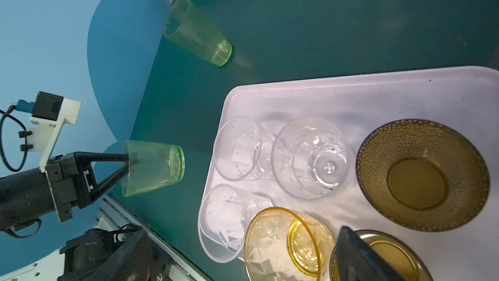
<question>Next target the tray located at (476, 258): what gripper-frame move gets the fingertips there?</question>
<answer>Travel 21.6 cm right, 9.9 cm down and 5.9 cm forward.</answer>
